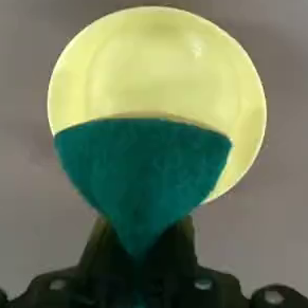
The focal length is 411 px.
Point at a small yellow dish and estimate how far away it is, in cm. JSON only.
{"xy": [157, 68], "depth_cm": 24.9}
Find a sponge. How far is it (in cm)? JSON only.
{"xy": [142, 174], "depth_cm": 12.8}
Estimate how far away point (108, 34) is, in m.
0.225
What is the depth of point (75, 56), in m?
0.220
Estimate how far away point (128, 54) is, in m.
0.246
